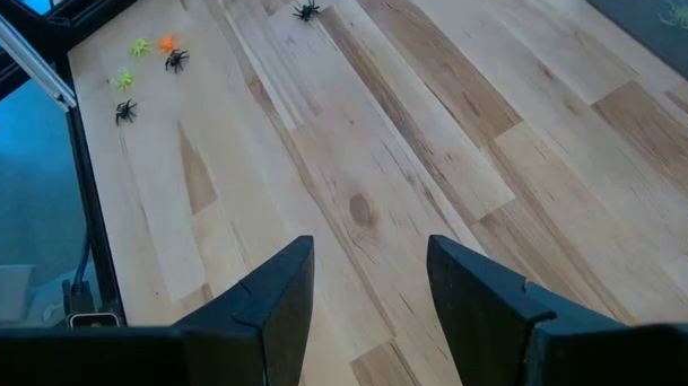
**If the robot exchanged the positions of the dark spider at x=310, y=10 and the green spider at x=677, y=12, would the dark spider at x=310, y=10 appear on the left or right of the green spider at x=677, y=12?
A) right
B) left**
A)

**Which thirds line would the green spider at x=677, y=12 have to cross the centre of the frame to reach: right or left?
A) right
B) left**
B)

